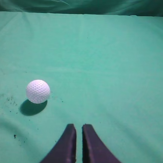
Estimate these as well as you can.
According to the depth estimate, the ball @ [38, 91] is 29.4 centimeters from the camera.
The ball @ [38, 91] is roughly 3.8 centimeters across.
